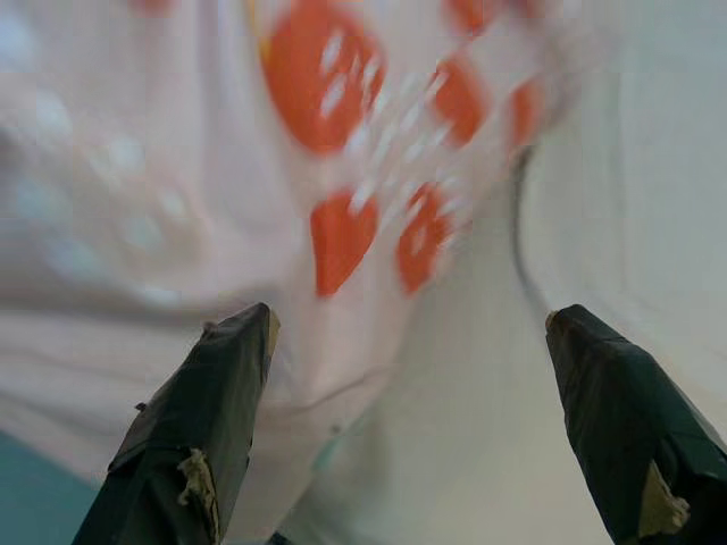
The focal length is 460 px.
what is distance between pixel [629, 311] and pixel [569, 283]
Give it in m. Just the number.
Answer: 0.05
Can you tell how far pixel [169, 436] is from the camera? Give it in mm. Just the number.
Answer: 67
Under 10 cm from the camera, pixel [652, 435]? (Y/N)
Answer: Y
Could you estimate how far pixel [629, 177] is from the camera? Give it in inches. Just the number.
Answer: 18
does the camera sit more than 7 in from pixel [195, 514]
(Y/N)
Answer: N
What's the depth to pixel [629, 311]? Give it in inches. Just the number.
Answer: 15
